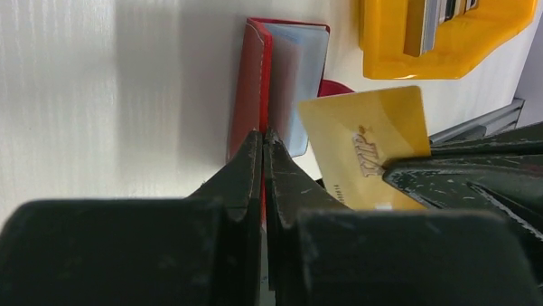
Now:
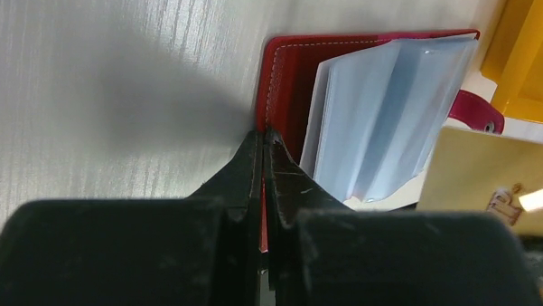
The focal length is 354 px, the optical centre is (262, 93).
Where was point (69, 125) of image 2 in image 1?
out of view
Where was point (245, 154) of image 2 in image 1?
on the gripper
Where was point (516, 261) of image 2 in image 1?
on the gripper
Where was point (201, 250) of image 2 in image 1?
on the gripper
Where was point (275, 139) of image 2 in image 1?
on the gripper
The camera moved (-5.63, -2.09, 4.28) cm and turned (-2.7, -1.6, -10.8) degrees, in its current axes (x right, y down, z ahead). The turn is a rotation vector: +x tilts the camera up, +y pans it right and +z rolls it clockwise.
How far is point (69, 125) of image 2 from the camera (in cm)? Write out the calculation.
Same point in image 1: out of view, so can't triangulate
Estimated depth ≈ 10.2 cm
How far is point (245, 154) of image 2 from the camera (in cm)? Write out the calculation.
Same point in image 1: it moves with the camera, so can't triangulate
Estimated depth ≈ 11.3 cm
